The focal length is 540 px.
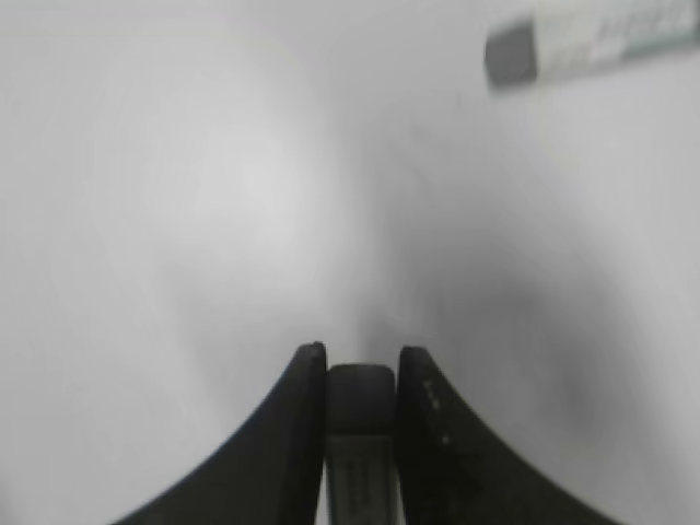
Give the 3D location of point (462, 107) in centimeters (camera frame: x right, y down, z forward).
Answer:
(3.9, -4.7, 18.7)

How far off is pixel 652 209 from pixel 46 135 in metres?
0.213

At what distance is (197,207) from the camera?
192 millimetres

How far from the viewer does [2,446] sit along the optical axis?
196 mm

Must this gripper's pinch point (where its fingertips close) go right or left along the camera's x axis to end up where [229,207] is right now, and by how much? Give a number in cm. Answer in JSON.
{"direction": "left", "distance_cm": 4.6}

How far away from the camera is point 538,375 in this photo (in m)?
0.190

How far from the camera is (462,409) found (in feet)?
0.297

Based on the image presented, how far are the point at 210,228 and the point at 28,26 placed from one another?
9.5cm

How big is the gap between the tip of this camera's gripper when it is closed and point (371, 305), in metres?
0.072

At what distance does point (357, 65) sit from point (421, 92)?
0.96 inches

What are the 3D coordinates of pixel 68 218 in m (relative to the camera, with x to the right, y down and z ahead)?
(-0.100, -0.009, 0.193)

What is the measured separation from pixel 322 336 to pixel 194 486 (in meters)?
0.123

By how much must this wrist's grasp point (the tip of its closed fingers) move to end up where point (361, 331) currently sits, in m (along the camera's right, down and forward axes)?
(0.001, -0.004, 0.071)

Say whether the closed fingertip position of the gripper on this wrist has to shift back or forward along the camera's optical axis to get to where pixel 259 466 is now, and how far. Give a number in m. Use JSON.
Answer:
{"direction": "back", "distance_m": 0.046}

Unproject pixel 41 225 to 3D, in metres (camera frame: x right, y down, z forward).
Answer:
(-0.110, -0.006, 0.194)

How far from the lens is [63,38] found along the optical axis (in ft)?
0.624

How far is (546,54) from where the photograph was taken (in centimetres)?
18.5

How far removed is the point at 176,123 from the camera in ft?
0.625

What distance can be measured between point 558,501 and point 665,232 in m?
0.152

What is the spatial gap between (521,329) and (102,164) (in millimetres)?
159

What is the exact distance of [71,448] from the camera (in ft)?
0.639

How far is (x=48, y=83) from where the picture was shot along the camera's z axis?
7.53 inches
